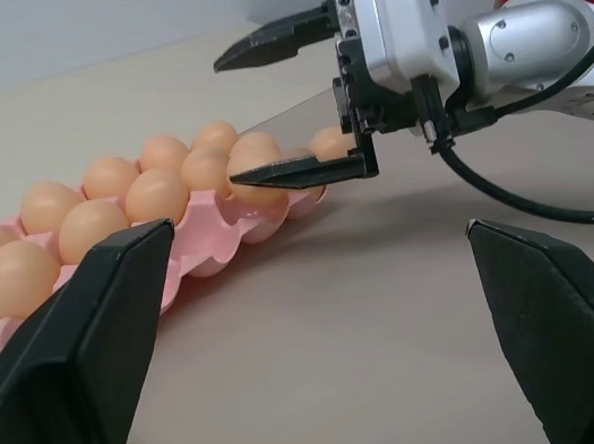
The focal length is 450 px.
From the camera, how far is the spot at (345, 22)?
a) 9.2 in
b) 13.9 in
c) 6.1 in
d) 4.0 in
a)
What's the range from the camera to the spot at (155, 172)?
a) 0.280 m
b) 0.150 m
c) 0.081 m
a)
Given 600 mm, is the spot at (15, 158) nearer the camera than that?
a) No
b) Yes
b)
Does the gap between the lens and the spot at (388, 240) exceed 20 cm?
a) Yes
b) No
a)
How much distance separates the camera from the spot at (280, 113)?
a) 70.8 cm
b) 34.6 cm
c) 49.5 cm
c)
